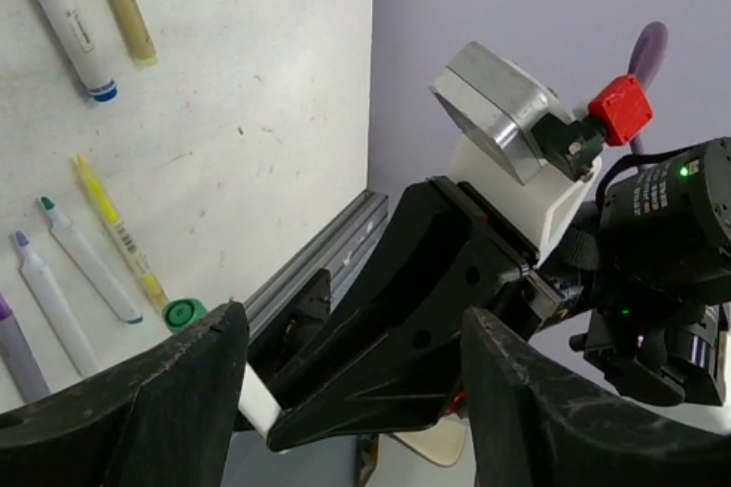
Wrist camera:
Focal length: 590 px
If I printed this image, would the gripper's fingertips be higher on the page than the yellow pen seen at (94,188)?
no

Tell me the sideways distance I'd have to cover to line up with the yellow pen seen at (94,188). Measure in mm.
left 149 mm

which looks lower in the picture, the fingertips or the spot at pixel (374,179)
the fingertips

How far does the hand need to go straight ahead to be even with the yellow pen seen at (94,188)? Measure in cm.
14.7 cm

